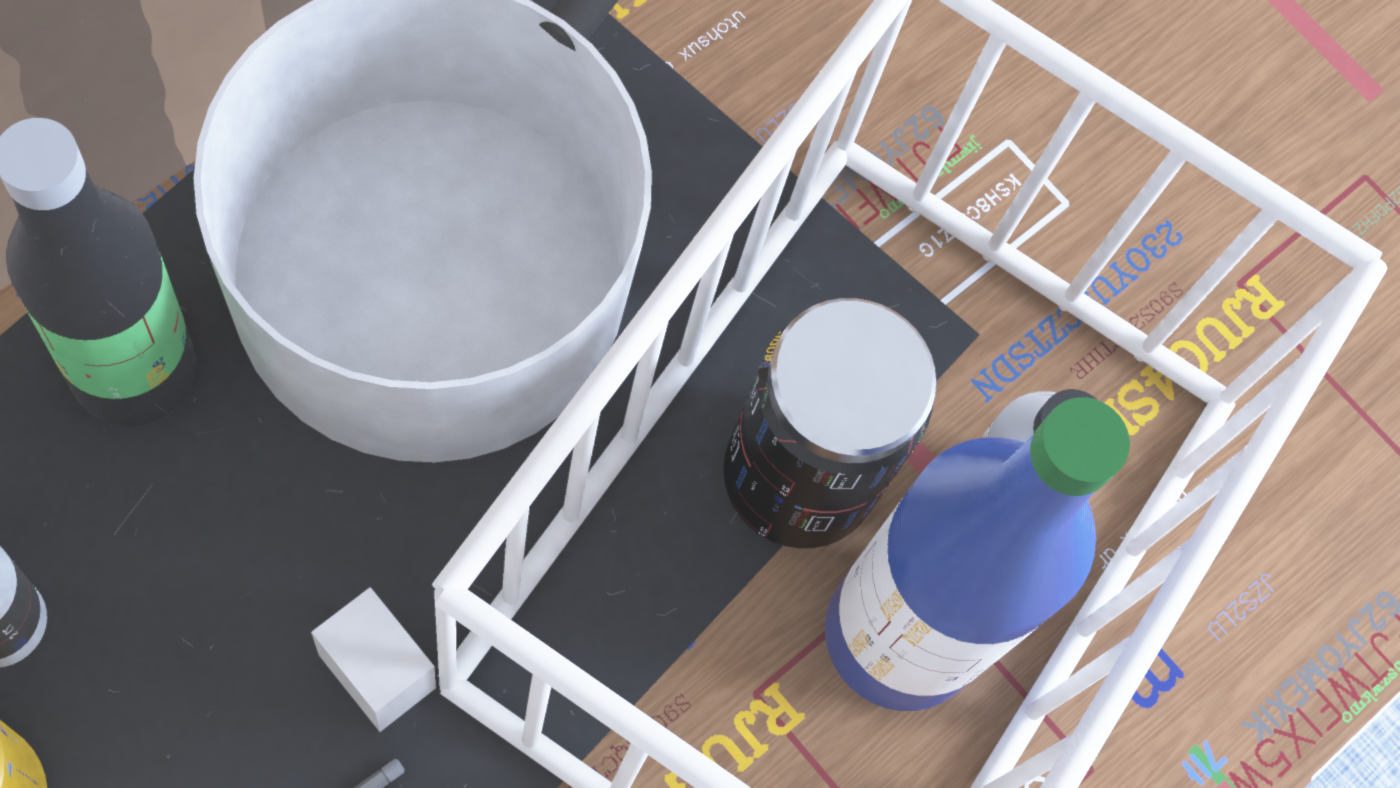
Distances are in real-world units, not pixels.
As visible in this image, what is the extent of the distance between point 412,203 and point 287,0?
52.5cm

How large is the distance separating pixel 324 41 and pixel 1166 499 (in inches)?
18.11

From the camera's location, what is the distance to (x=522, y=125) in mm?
1020

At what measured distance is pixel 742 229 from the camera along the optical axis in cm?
101.9

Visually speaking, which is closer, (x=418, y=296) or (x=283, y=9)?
(x=418, y=296)

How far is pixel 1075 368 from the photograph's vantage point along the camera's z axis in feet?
3.329

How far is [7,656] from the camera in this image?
89.4 cm

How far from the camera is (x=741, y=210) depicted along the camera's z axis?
0.814m

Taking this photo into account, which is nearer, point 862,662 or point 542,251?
point 862,662

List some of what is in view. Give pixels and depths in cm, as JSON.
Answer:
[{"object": "pot", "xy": [425, 216], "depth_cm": 99.8}, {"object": "jar", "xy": [828, 422], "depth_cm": 83.2}]

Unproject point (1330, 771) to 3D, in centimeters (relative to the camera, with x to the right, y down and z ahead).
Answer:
(58.0, 34.7, 184.6)

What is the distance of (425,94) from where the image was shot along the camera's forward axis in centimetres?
101.3

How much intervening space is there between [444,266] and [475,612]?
0.286 m

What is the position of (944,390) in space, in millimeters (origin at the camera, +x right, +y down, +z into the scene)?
(122, -2, 1003)

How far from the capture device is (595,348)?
0.922m

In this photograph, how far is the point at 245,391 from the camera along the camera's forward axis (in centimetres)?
96.2

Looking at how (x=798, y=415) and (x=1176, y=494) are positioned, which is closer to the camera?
(x=798, y=415)

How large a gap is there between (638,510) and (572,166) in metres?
0.182
